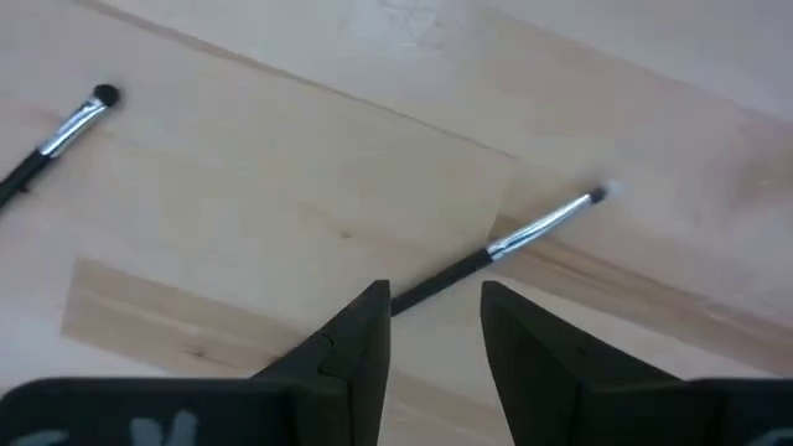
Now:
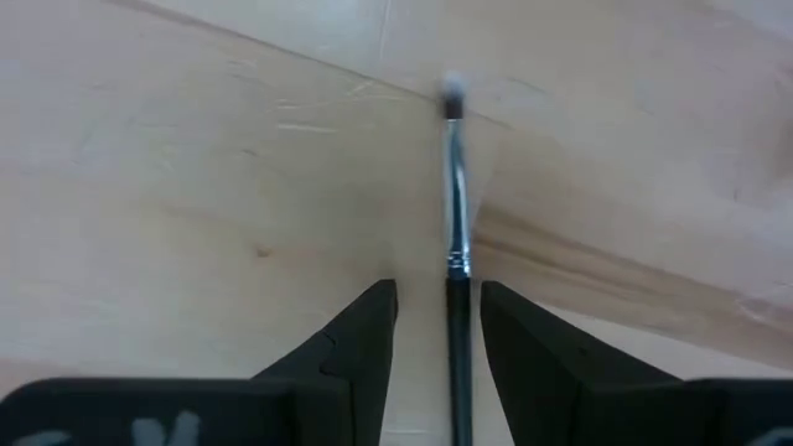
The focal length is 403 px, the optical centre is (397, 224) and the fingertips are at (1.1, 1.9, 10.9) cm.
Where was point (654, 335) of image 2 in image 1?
[630, 323]
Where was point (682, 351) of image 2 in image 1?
[654, 339]
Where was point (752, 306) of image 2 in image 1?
[715, 308]
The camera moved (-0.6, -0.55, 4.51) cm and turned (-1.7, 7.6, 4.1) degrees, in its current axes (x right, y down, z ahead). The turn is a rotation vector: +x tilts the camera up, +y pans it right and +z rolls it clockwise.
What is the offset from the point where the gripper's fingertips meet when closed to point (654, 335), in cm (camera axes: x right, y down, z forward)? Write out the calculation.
Same point in image 1: (630, 323)
Lens distortion: small
With the camera's turn undone = (630, 323) rotated by (1.7, -7.6, -4.1) degrees = (568, 291)
Parallax in x = 568 − 654 = -86 px
Pixels from centre = 568 − 397 = 171 px
Depth = (focal length × move right − pixels from centre × move ahead) ÷ parallax = (403 × (-0.6) − 171 × 4.51) ÷ (-86) = (-241.8 − 771.21) ÷ (-86) = -1013.01 ÷ (-86) = 11.8 cm
Right of the camera ≈ 7.7 cm
Down from the camera ≈ 3.3 cm
Offset = (right, down, depth) − fingertips = (7.7, 3.3, 11.8) − (1.1, 1.9, 10.9) = (6.6, 1.4, 0.9) cm
Between the fingers? no
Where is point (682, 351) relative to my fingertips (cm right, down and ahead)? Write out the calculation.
Same point in image 1: (654, 339)
Lens distortion: small
With the camera's turn undone = (654, 339) rotated by (1.7, -7.6, -4.1) degrees = (589, 303)
Parallax in x = 589 − 682 = -93 px
Pixels from centre = 589 − 397 = 192 px
Depth = (focal length × move right − pixels from centre × move ahead) ÷ parallax = (403 × (-0.6) − 192 × 4.51) ÷ (-93) = (-241.8 − 865.92) ÷ (-93) = -1107.72 ÷ (-93) = 11.9 cm
Right of the camera = (x − centre x) × depth ÷ focal length = (682 − 397) × 11.9 ÷ 403 = 8.4 cm
Down from the camera = (y − centre y) × depth ÷ focal length = (351 − 224) × 11.9 ÷ 403 = 3.8 cm
Offset = (right, down, depth) − fingertips = (8.4, 3.8, 11.9) − (1.1, 1.9, 10.9) = (7.3, 1.9, 1.0) cm
Between the fingers? no
